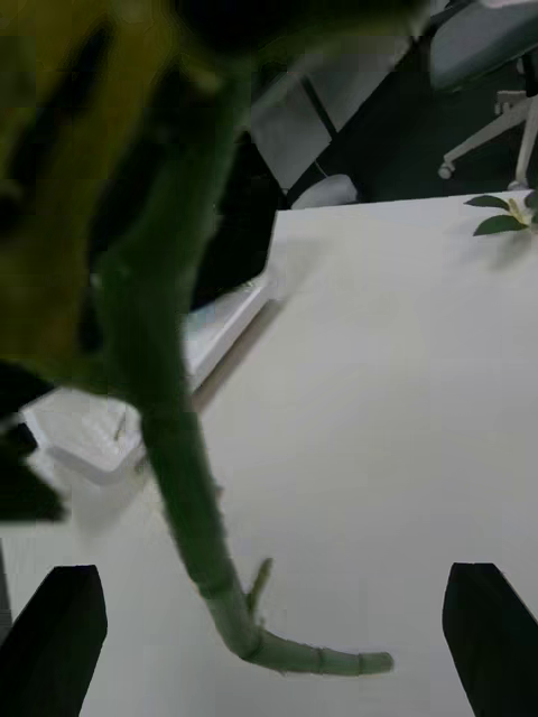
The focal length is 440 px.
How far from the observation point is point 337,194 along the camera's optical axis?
219.1 centimetres

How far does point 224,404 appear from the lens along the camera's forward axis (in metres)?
0.54

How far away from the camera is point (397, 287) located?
0.49 metres

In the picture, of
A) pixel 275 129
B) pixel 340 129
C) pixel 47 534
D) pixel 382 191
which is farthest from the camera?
pixel 340 129

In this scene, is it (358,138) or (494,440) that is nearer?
(494,440)

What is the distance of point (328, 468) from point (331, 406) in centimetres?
6.9

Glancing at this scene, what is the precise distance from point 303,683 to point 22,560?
1.533 feet

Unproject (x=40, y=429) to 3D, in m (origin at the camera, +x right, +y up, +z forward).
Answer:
(-0.268, -0.084, 0.528)

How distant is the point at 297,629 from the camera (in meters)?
0.32

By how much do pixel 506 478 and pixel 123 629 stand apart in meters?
0.37

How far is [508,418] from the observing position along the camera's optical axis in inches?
12.73

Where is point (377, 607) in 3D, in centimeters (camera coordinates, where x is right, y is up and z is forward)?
(7.7, -16.8, 29.6)

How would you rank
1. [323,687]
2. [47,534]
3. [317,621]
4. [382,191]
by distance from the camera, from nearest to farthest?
[323,687]
[317,621]
[47,534]
[382,191]

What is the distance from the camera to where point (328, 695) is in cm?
28.2

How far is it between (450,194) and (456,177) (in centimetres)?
10.4

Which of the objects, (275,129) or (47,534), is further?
(275,129)

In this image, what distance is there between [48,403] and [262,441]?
40.5cm

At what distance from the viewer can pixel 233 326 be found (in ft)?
1.89

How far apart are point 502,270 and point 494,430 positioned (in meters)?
0.17

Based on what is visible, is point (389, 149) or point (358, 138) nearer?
point (389, 149)

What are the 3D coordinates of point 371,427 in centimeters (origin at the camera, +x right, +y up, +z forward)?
(9.6, -6.0, 39.1)

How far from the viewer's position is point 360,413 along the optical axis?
408mm

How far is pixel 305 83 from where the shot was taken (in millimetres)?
1770
